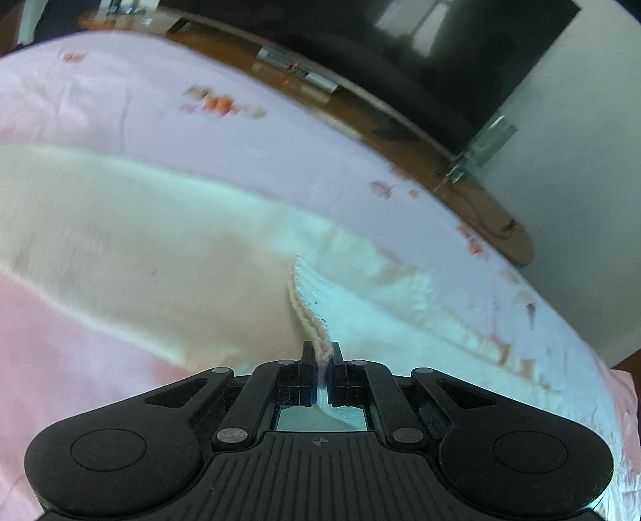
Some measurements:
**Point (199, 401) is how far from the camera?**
The camera is 0.072 m from point (199, 401).

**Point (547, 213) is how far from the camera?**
The camera is 0.933 m from point (547, 213).

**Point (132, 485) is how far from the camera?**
The camera is 0.037 m from point (132, 485).

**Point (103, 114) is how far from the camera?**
The camera is 0.192 m from point (103, 114).

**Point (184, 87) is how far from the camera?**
The camera is 0.276 m from point (184, 87).

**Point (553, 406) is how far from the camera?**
The camera is 0.265 m from point (553, 406).

